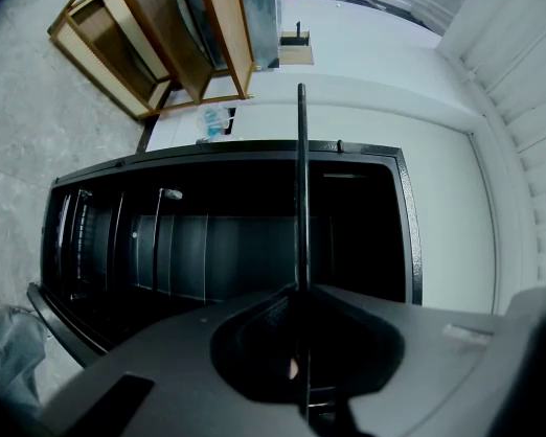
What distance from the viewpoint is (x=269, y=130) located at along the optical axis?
0.844m

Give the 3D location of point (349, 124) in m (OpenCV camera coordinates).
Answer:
(0.463, -0.580, 0.801)

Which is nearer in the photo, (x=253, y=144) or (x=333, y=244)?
(x=253, y=144)

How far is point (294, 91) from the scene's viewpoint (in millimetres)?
757

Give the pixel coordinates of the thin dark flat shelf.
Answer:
[301, 191]

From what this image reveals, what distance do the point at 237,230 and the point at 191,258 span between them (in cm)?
18.6

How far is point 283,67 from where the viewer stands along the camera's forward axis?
0.662 metres

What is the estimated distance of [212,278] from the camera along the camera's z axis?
49.1cm

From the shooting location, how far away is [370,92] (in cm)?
67.8

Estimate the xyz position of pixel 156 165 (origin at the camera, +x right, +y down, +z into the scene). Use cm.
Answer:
(-19.5, -8.3, 22.8)

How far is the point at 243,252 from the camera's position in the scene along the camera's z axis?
49.7cm

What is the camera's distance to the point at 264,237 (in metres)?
0.498

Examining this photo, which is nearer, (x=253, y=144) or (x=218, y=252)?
(x=253, y=144)

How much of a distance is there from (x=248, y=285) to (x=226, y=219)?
223 millimetres

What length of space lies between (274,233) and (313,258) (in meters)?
0.144

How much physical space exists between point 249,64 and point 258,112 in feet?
1.073

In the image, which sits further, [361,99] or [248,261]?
[361,99]

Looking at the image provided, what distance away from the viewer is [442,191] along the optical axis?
26.82 inches
